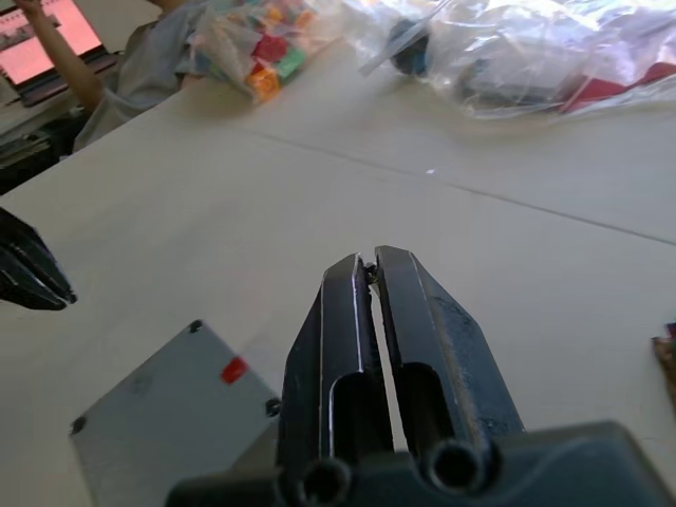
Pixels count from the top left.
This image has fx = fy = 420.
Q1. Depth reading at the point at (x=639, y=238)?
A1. About 0.228 m from the camera.

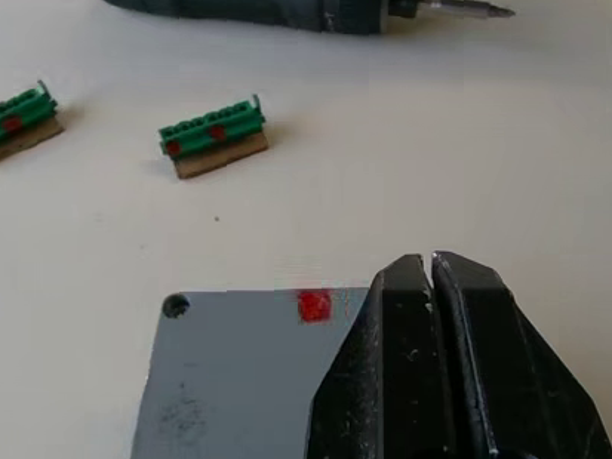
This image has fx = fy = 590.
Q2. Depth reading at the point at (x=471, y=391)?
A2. About 0.062 m from the camera.

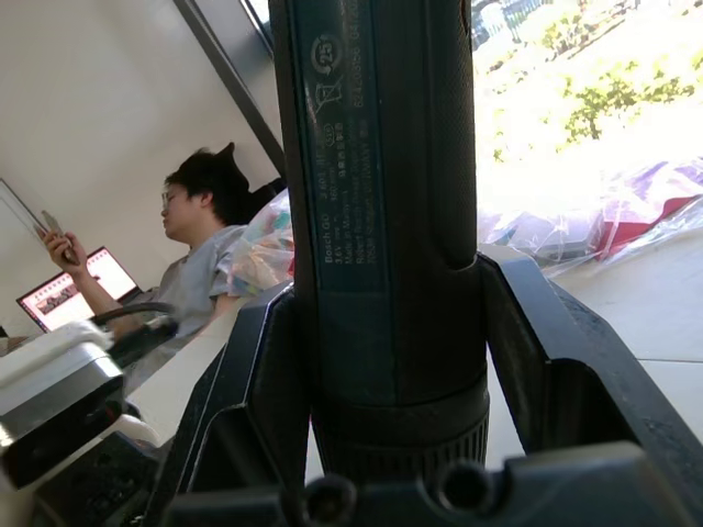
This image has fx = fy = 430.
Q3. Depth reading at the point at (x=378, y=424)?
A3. About 0.079 m from the camera.

